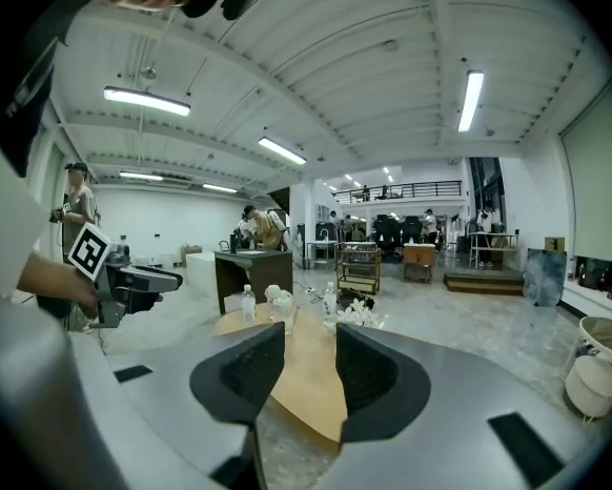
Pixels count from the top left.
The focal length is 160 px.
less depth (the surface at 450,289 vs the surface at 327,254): surface at 450,289
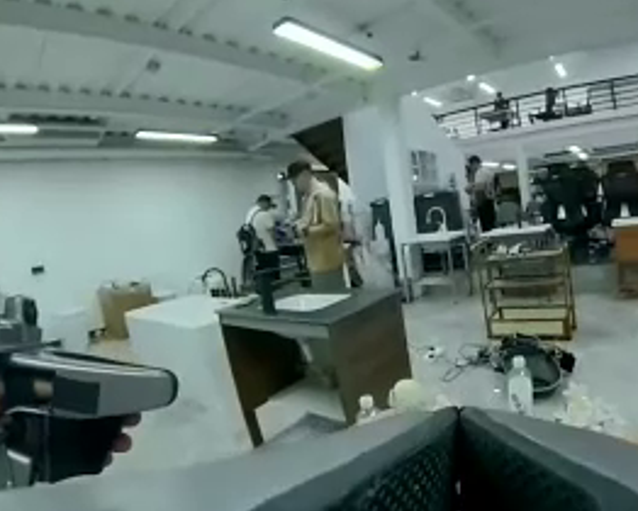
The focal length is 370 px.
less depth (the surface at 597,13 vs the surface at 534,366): surface at 534,366
